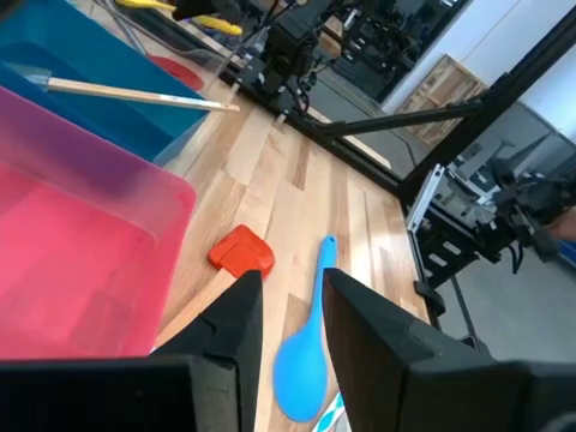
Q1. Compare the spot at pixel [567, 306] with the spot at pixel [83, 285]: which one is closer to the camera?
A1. the spot at pixel [83, 285]

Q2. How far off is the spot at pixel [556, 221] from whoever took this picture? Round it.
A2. 30 inches

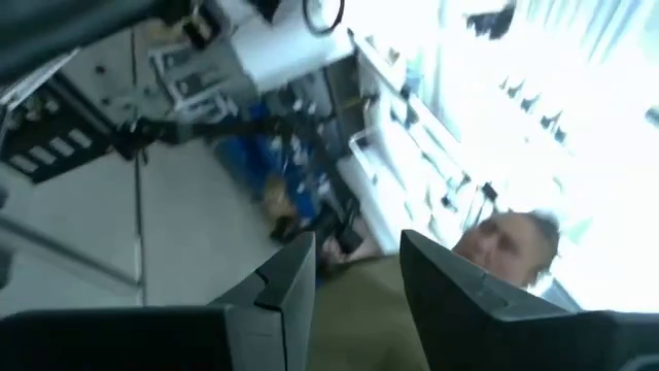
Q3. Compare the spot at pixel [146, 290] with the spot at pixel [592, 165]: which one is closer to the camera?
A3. the spot at pixel [592, 165]

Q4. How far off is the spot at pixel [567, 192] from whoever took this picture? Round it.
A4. 83 inches

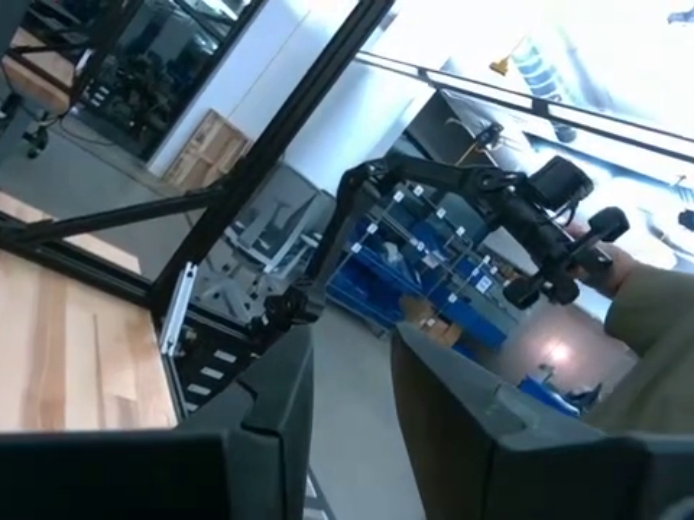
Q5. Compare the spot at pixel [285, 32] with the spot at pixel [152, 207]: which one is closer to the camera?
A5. the spot at pixel [152, 207]

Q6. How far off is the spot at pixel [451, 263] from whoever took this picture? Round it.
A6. 209 inches

